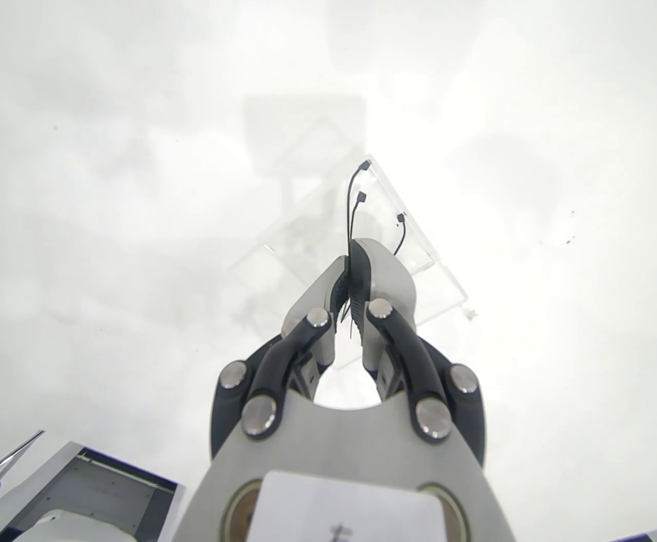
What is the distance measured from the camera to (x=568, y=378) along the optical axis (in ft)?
0.660

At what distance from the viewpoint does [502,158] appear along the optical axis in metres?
0.134

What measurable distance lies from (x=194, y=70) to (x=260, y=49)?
37 mm

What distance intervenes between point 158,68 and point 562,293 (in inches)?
11.39

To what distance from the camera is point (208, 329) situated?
0.187 metres

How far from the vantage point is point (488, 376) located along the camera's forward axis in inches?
7.99

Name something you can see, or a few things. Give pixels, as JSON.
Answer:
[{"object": "clear box", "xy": [436, 288]}]

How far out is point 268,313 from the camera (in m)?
0.180

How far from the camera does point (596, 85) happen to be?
119 millimetres

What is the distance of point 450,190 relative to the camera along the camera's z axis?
14.1cm

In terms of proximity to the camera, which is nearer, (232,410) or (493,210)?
(232,410)

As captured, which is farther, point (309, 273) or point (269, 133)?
point (309, 273)

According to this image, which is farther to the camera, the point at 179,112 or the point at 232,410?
the point at 179,112

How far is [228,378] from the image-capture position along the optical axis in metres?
0.071

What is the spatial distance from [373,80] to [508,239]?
0.421 feet

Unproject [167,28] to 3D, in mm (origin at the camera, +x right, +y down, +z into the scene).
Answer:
(-89, -111, 113)

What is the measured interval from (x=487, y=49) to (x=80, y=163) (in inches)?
9.29

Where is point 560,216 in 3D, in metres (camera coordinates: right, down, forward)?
(0.135, -0.023, 0.146)
